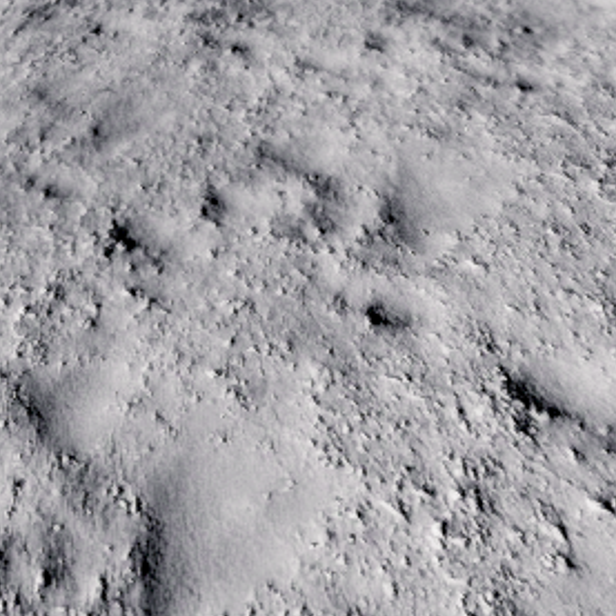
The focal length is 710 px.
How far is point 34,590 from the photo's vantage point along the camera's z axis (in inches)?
195

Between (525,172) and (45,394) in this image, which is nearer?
(45,394)

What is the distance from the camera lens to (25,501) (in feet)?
17.6

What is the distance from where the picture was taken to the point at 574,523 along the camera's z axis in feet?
17.6

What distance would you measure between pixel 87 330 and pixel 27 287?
3.11ft

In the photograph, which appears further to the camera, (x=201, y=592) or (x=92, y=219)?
(x=92, y=219)

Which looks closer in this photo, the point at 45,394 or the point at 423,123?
the point at 45,394

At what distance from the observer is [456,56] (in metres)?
9.69

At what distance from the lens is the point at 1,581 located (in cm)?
498

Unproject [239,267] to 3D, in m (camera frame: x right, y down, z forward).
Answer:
(-0.72, -0.42, 7.08)

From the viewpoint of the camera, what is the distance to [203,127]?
893 centimetres

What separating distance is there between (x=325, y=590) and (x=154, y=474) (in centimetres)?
147

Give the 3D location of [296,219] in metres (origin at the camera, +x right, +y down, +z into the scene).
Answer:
(-0.16, -0.97, 7.61)

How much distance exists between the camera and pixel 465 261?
7035 millimetres

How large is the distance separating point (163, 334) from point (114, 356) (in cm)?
49

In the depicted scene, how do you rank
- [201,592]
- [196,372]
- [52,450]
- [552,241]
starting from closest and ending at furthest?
1. [201,592]
2. [52,450]
3. [196,372]
4. [552,241]

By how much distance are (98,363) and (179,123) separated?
4053 mm

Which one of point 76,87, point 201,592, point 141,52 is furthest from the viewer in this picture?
point 141,52

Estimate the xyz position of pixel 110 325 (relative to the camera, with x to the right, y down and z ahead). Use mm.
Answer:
(-1879, 161, 6528)

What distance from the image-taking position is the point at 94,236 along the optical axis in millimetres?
7402

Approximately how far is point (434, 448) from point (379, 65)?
5.87m

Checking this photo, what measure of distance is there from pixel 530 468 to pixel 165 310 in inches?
127

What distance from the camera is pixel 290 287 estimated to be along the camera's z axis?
6.89 metres
